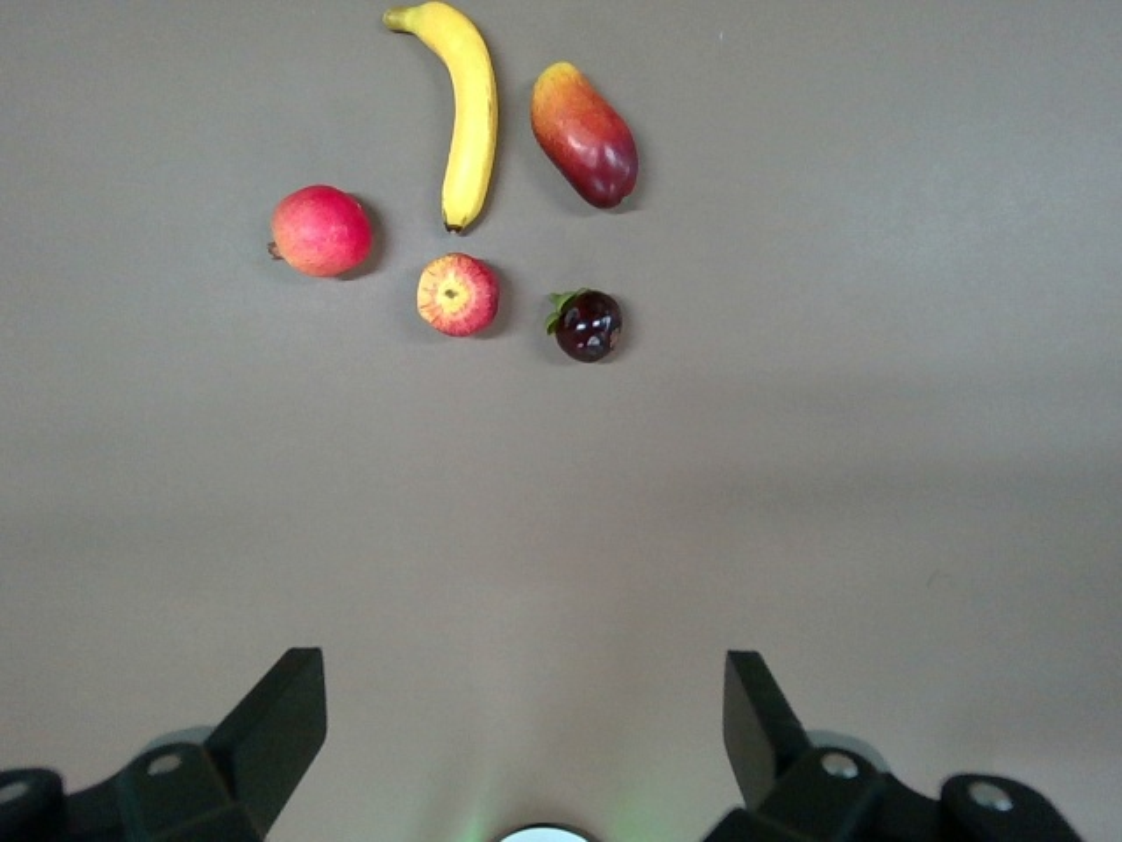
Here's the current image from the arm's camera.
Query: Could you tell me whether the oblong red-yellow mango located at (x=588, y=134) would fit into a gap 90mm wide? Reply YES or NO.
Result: YES
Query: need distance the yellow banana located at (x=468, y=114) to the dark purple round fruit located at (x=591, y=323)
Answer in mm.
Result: 199mm or so.
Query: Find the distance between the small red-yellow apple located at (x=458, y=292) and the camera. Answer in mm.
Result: I'd say 558mm.
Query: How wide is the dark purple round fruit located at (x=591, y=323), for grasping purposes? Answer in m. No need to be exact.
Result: That'd be about 0.05m.
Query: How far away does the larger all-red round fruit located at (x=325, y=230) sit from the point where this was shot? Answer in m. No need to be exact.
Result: 0.55m or so.
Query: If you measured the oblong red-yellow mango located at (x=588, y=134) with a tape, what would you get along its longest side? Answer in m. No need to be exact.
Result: It comes to about 0.12m.
